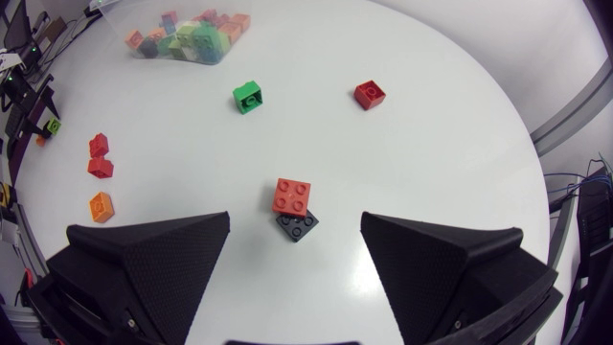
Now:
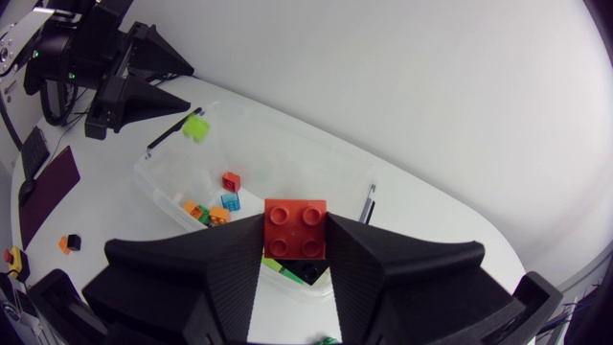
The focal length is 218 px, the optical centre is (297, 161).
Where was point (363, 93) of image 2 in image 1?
out of view
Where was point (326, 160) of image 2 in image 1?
out of view
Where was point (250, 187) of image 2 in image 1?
[184, 15]
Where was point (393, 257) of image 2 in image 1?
on the gripper
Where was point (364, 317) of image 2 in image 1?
on the gripper
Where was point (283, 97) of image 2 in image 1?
out of view
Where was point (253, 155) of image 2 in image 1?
out of view
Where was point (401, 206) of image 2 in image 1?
[329, 7]
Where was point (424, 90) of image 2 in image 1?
out of view
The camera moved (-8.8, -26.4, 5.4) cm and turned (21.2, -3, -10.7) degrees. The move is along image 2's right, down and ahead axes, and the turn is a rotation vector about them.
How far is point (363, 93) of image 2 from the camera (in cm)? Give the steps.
In image 1: out of view, so can't triangulate
Depth by eye ~ 47.7 cm
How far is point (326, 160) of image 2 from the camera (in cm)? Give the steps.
In image 1: out of view, so can't triangulate
Depth by eye ~ 29.5 cm
